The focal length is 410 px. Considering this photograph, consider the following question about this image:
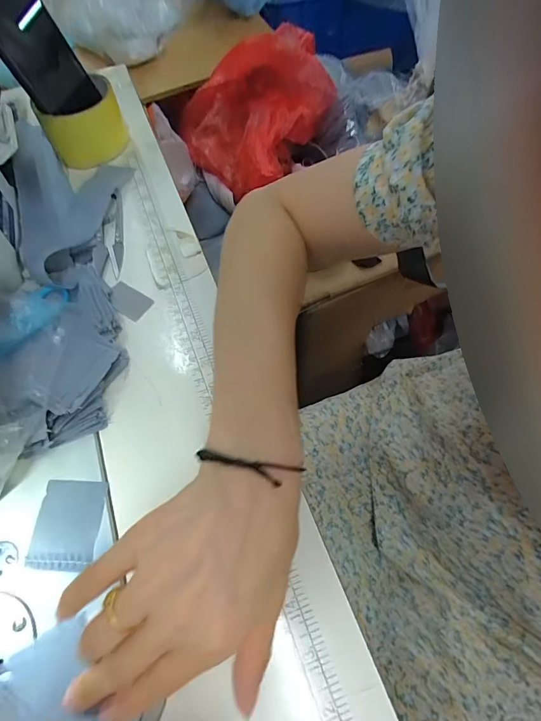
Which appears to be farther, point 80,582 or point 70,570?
point 70,570

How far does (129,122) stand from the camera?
474mm

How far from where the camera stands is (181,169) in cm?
57.9

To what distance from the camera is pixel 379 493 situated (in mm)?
491

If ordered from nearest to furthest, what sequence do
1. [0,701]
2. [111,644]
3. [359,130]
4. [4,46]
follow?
[111,644]
[0,701]
[4,46]
[359,130]

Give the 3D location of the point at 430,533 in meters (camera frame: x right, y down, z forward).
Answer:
(0.175, 0.189, 0.449)

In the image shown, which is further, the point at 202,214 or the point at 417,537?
the point at 202,214

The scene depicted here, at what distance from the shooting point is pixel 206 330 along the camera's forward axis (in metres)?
0.342

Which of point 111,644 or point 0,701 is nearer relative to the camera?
point 111,644

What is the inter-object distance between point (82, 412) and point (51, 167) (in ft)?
0.933

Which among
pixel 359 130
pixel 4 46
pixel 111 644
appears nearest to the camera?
pixel 111 644

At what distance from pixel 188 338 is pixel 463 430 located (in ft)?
0.968

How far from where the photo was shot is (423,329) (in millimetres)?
1005

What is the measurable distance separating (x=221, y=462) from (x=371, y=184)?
7.79 inches

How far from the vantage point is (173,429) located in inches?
11.84

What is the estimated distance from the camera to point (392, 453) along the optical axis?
47.9cm

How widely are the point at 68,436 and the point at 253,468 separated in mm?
153

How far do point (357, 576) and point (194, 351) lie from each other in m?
0.359

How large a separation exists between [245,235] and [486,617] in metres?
0.438

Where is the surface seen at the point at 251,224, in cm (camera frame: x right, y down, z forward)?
(-1.5, -10.2, 31.0)

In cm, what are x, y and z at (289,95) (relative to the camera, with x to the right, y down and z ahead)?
(3.2, -43.6, 67.5)

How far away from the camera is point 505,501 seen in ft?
1.226

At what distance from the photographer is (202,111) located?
2.025 ft
